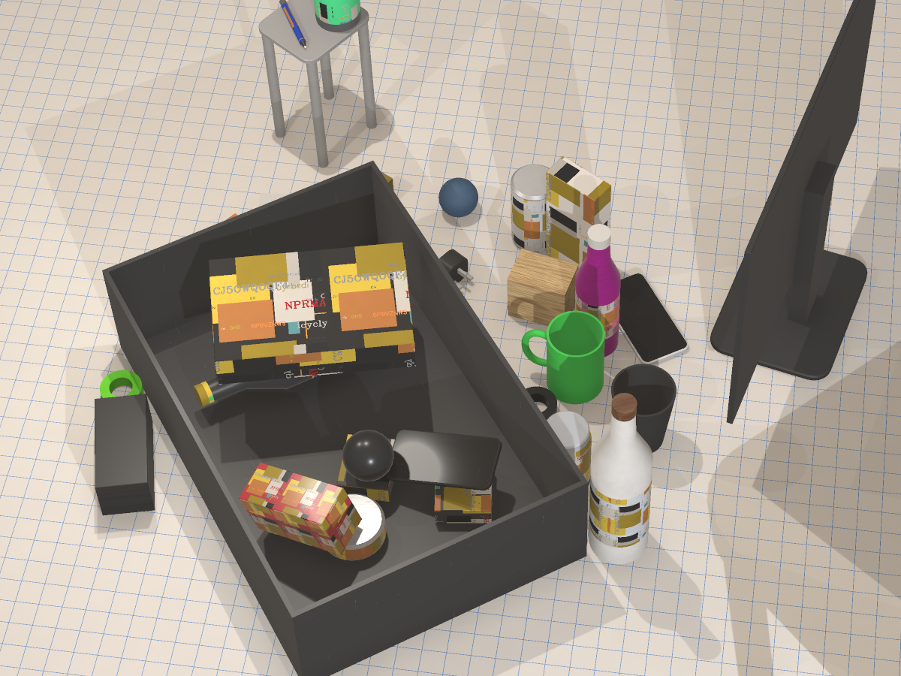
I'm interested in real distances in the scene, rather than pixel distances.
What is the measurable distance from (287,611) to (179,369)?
0.540 meters

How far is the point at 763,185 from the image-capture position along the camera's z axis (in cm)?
332.2

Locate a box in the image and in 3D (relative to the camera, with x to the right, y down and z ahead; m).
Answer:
(124, 454), at (-0.424, 0.152, 2.996)

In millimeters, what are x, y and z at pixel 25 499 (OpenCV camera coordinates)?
(-559, 213, 3038)

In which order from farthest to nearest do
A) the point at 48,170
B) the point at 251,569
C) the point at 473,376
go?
1. the point at 48,170
2. the point at 473,376
3. the point at 251,569

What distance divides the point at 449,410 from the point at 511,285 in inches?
7.63

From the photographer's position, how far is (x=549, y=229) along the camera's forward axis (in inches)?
126.11

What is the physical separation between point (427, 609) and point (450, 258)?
1.861 ft

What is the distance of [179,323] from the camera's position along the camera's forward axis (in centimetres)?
319.7

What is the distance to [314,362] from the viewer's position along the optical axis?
2.998 metres

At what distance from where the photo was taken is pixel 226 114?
344.3 centimetres

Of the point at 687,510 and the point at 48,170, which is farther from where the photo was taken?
the point at 48,170

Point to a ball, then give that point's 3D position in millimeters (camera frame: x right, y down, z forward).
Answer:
(368, 455), at (-105, 150, 2951)

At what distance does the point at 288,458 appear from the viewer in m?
3.060

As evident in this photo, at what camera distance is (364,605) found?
2.780 m

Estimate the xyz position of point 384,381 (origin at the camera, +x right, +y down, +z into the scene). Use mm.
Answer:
(-90, 59, 3131)

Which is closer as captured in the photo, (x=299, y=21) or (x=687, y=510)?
(x=687, y=510)

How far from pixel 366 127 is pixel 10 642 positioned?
964mm

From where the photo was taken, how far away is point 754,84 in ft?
11.295
